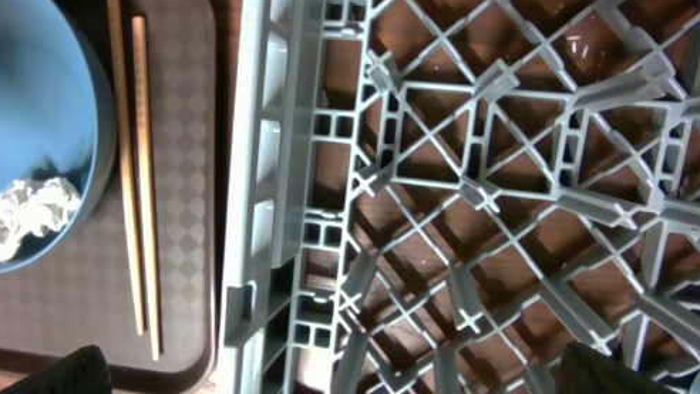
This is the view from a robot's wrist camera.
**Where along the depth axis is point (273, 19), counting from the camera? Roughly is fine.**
Close to 22 cm.

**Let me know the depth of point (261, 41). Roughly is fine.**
20 cm or so.

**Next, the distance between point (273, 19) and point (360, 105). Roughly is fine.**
~8 cm

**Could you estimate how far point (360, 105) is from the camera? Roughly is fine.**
Approximately 28 cm.

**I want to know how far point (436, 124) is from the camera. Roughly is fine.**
Estimated at 28 cm.

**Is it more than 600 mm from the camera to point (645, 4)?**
no

